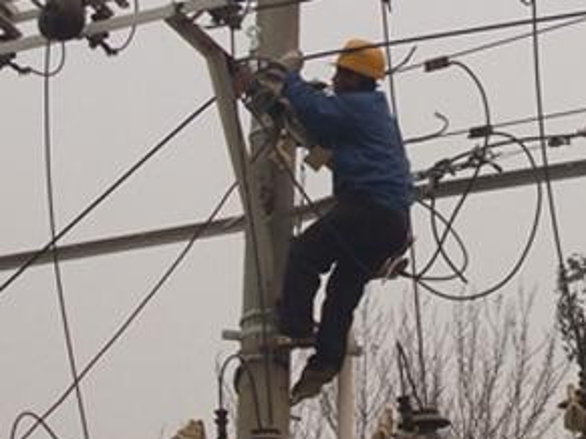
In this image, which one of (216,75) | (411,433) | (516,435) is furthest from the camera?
(516,435)

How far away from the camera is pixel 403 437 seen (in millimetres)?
7592

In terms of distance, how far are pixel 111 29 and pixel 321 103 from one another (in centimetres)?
183

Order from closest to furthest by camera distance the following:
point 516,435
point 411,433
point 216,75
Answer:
point 411,433 → point 216,75 → point 516,435

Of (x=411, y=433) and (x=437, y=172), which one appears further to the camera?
(x=437, y=172)

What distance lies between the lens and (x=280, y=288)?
906 centimetres

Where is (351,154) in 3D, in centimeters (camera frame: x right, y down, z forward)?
(26, -30, 912)

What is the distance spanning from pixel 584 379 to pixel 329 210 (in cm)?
194

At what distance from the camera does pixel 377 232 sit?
9.02 meters

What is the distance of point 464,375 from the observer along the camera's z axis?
24270 mm

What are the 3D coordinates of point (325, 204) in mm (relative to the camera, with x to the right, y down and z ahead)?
(150, -70, 9370)

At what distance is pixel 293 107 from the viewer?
9.06m

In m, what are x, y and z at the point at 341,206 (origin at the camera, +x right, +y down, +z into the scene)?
(0.22, -0.06, 9.01)

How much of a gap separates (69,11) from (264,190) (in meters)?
1.68

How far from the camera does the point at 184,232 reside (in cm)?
1148

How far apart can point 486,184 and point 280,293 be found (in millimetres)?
1797

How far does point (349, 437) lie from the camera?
8915 millimetres

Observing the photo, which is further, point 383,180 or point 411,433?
point 383,180

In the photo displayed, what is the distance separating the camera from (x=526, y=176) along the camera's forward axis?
10393 millimetres

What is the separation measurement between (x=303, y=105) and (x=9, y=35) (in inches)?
105

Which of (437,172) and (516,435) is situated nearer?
(437,172)

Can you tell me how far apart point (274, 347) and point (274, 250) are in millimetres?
528

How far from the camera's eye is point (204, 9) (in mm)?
9916
